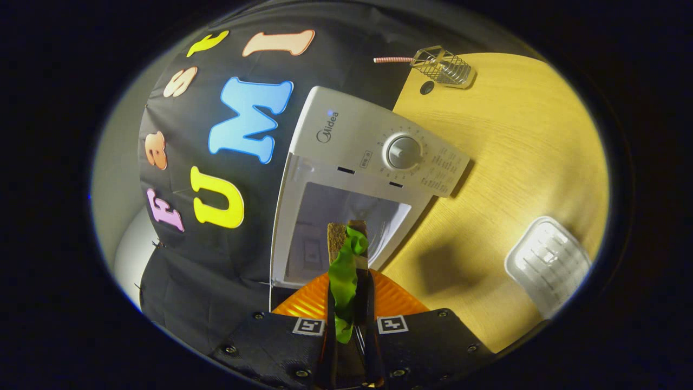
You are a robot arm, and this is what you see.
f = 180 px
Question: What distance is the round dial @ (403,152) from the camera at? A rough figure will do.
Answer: 18 cm

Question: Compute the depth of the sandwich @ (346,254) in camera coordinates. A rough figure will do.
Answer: 12 cm

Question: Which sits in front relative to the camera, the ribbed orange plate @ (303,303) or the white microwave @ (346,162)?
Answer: the ribbed orange plate

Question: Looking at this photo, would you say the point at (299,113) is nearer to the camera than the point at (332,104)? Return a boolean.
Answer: false

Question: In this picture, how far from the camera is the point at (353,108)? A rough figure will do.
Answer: 15 cm

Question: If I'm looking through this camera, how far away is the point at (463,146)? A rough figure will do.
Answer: 26 cm

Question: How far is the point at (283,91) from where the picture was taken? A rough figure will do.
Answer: 46 cm

